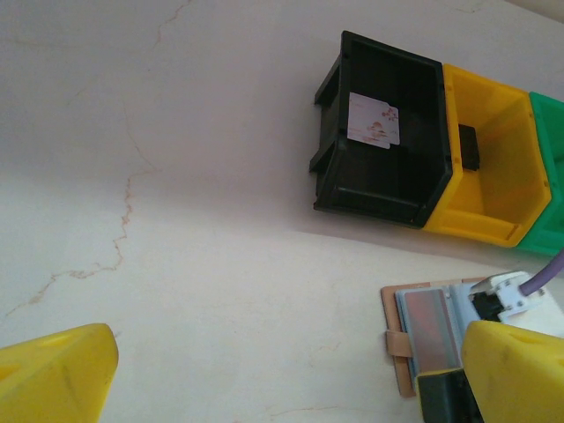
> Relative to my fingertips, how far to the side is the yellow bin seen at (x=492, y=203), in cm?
right: 24.9 centimeters
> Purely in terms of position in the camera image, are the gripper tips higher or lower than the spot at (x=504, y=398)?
higher
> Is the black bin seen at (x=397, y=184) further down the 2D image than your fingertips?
no
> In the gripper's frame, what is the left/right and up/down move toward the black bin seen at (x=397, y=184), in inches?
right: 5.0 inches, down: 2.9 inches
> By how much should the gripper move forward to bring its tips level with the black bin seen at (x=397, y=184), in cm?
approximately 30.2 centimeters
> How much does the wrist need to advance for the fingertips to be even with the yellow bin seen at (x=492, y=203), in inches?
approximately 12.2 inches
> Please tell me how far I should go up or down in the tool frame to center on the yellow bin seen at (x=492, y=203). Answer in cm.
down: 9.9 centimeters
